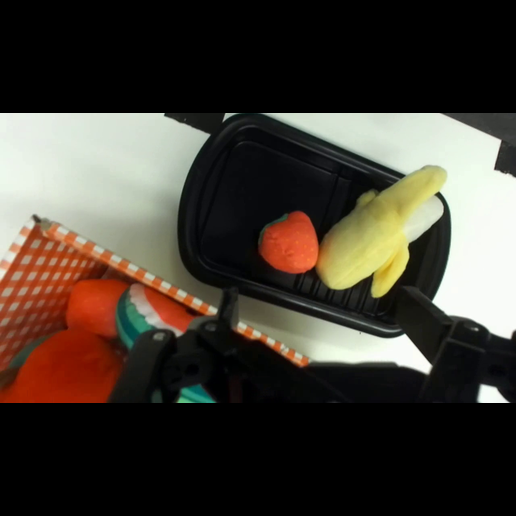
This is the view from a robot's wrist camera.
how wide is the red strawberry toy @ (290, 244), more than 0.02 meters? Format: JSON {"estimate": true}
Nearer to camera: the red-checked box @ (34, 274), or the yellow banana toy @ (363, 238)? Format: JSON {"estimate": "red-checked box"}
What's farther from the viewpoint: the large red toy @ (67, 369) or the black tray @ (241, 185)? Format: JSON {"estimate": "black tray"}
